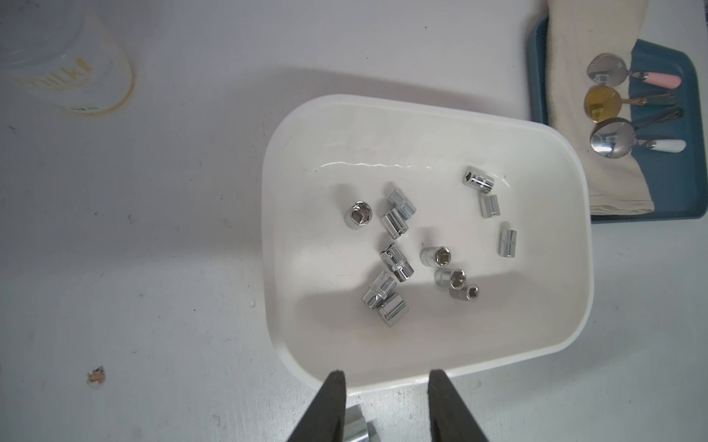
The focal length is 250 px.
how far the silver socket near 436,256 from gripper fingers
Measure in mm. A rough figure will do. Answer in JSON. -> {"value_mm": 146}
